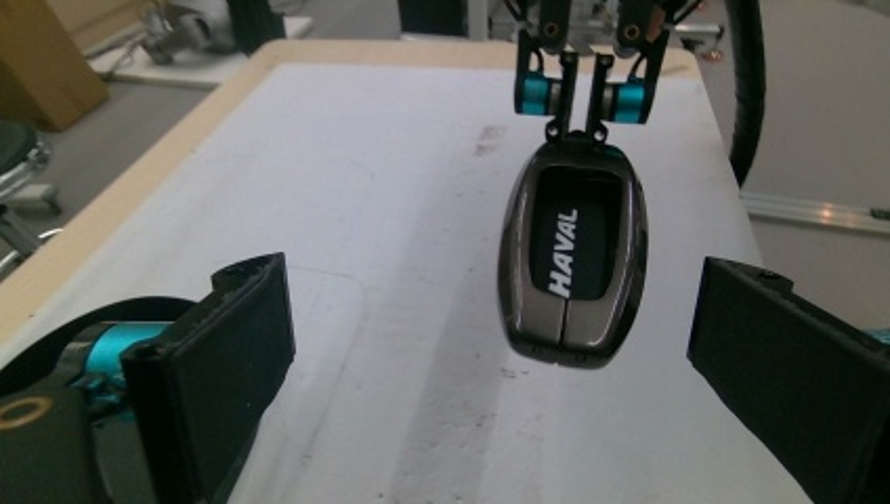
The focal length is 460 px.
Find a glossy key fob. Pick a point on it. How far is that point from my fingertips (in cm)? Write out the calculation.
Where the fingertips would meet: pixel (484, 282), depth ≈ 11.4 cm
Glossy key fob: pixel (574, 240), depth ≈ 14.0 cm
Forward = object depth − fingertip depth = 14.0 − 11.4 = 2.6 cm
Right of the fingertips ≈ 3.0 cm
Down from the fingertips ≈ -1.1 cm
Distance = √(forward² + right² + down²) = √(2.6² + 3.0² + (-1.1)²) = 4.1 cm
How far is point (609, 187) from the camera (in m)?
0.151
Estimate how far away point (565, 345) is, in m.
0.108
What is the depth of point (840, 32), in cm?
163.3
